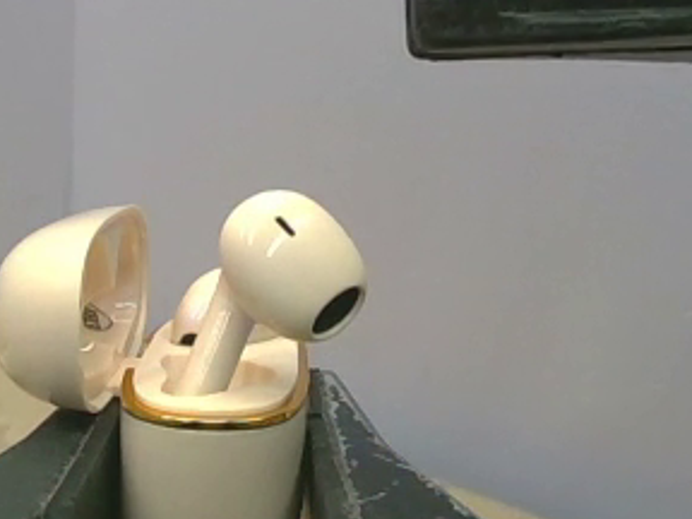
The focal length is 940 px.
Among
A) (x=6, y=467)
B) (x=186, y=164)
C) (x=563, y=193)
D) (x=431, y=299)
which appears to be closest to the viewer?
(x=6, y=467)

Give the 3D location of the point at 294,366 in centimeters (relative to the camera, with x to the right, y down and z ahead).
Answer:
(-0.7, 1.4, 12.3)

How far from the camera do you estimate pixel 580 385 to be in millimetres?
726

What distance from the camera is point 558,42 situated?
0.14m

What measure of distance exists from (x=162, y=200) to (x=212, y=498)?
77.5 centimetres

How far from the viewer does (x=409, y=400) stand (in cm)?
79.7

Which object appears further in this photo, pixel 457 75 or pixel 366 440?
pixel 457 75

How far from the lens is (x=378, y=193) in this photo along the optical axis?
0.76 meters

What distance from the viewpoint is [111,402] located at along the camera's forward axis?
0.400ft

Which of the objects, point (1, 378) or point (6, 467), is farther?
point (1, 378)

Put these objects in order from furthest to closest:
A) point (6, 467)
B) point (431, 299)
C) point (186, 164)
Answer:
point (186, 164)
point (431, 299)
point (6, 467)

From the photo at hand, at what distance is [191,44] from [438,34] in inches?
27.56

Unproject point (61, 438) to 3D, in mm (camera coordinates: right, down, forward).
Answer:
(-34, 21, 108)

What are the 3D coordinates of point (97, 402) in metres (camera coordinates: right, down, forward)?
(-0.032, 0.018, 0.118)

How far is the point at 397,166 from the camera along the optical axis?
0.75 meters

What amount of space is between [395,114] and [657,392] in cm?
28.4

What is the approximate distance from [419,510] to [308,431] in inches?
1.24

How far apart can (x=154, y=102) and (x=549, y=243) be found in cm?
37.3

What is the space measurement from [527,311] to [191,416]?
2.102 ft

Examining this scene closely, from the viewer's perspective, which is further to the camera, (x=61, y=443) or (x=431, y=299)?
(x=431, y=299)

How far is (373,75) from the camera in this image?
73.6 centimetres

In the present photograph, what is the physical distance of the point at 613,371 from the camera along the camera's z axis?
711mm

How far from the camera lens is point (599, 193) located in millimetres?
681
